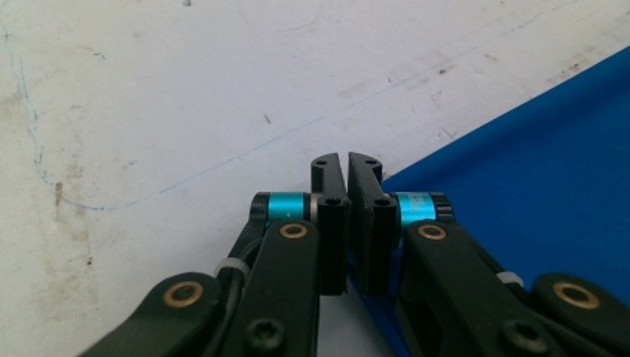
Question: Depth reading at the point at (608, 256)? Round it. Reply in plain English.
Answer: 10 cm, roughly.

Question: whats closer to the camera the point at (361, 223) or the point at (95, 130)
Reply in plain English.
Answer: The point at (361, 223) is nearer.

Question: The point at (95, 130) to the point at (361, 223), how far? Round it. Reply in plain English.
Answer: Around 13 cm.

Question: From where this photo was taken, how far away is the point at (473, 145)? Round it. Reply in plain English.
Answer: Its depth is about 13 cm.

